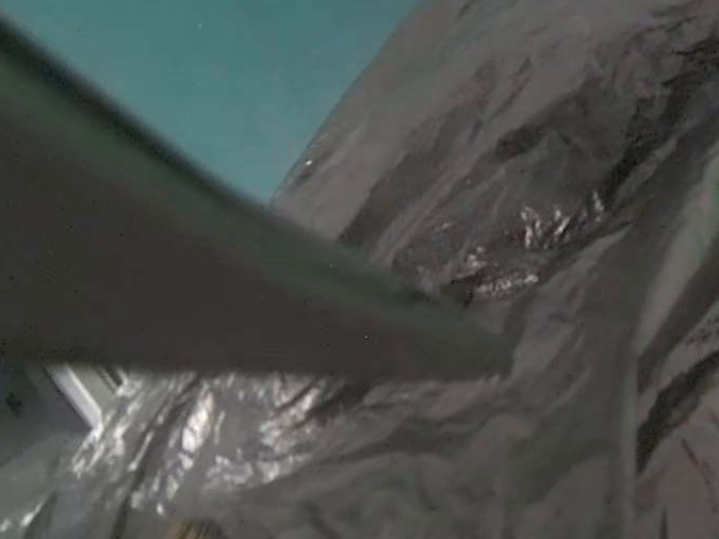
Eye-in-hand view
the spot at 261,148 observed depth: 37 cm
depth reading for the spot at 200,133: 39 cm
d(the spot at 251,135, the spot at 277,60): 4 cm
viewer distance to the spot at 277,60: 38 cm
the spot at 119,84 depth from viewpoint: 43 cm
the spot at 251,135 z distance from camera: 38 cm
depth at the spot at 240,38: 39 cm
